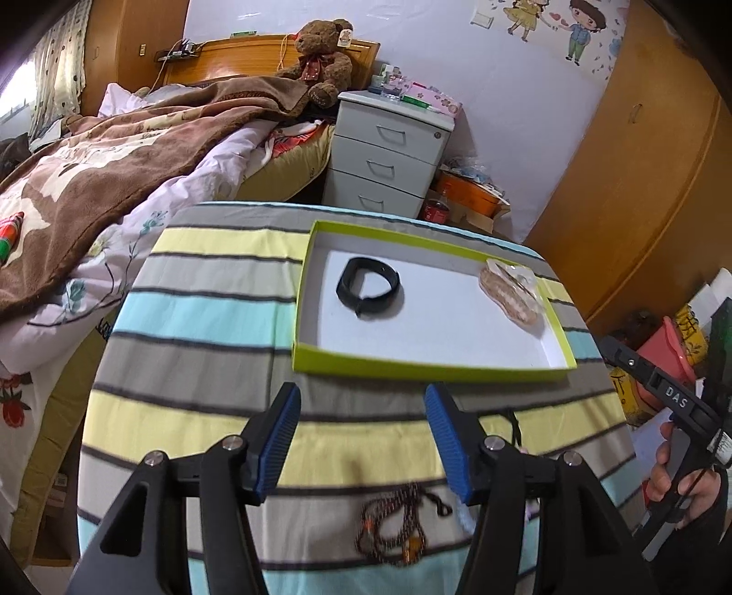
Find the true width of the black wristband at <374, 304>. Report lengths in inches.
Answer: around 2.0 inches
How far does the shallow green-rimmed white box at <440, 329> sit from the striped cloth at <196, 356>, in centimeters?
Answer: around 21.1 centimeters
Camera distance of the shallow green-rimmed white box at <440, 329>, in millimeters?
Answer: around 255 millimeters
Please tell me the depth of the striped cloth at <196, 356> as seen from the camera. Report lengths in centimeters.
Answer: around 18.5 centimeters
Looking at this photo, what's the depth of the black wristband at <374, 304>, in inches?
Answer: around 9.3 inches
